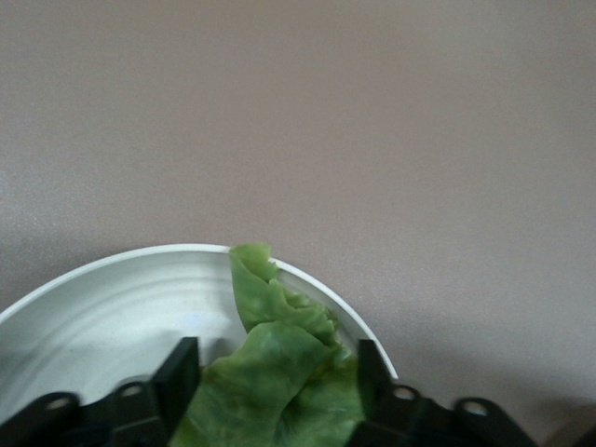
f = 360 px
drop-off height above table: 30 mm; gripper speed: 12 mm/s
**Question:** The spot at x=223, y=63 vs the spot at x=100, y=296: how much deeper into the scene is the first? [millimetres]
**Answer:** 41

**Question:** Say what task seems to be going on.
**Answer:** The gripper seems to be picking up or placing a piece of lettuce at the plate.

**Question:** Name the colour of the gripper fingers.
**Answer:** The gripper fingers are black.

**Question:** What's the depth of the spot at x=156, y=58 in this frame? [millimetres]
**Answer:** 178

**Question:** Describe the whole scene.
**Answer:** A white plate sits on a plain greyish-beige surface, with a green lettuce leaf on it reaching past its rim. Two black gripper fingers come in from the bottom of the view, one on each side of the leaf.

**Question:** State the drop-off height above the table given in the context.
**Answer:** The drop-off height above the table is 30 mm.

